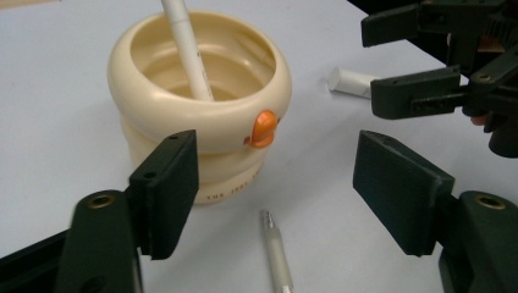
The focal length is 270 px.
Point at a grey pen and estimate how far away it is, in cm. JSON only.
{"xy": [275, 248], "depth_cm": 18.1}
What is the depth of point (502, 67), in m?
0.13
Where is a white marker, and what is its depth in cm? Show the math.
Pixel: (180, 36)
Opposite edges: (178, 53), (197, 47)
Span in the image = √((197 − 178)² + (53 − 47)²) = 20 px
Real span ≈ 1.1 cm
Depth = focal length × real span ÷ span in the image = 270 × 1.1 ÷ 20 = 14.8 cm
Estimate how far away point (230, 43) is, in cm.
17.9
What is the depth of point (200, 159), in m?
0.14
